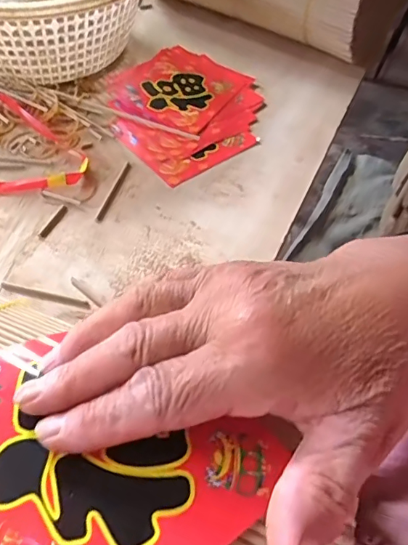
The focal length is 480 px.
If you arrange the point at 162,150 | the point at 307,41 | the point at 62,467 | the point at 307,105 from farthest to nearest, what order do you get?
the point at 307,41, the point at 307,105, the point at 162,150, the point at 62,467

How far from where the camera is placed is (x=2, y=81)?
50.0 cm

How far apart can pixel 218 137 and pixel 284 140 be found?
0.221 ft

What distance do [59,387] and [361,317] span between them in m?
0.113

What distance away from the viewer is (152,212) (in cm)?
42.4

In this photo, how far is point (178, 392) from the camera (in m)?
0.160

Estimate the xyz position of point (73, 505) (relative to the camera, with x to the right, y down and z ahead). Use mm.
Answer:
(-45, 81, 164)

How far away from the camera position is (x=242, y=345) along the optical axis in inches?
6.31

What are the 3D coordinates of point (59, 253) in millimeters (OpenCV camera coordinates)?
(-120, -15, 387)

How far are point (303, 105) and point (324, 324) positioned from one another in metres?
0.423

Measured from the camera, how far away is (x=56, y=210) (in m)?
0.414

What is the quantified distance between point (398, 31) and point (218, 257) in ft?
6.871

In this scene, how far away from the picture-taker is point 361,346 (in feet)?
0.557

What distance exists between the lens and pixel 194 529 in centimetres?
16.2

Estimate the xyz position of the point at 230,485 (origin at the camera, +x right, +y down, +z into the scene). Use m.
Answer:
(0.009, 0.075, 0.171)

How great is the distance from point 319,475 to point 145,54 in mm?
574

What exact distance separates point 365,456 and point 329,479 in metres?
0.016

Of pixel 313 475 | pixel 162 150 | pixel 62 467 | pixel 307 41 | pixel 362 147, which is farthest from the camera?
pixel 362 147

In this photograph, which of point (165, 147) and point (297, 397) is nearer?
point (297, 397)

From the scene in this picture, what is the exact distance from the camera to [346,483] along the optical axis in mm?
149

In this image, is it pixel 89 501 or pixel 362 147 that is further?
pixel 362 147

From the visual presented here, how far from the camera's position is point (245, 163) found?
472 mm

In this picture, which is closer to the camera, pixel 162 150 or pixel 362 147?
pixel 162 150
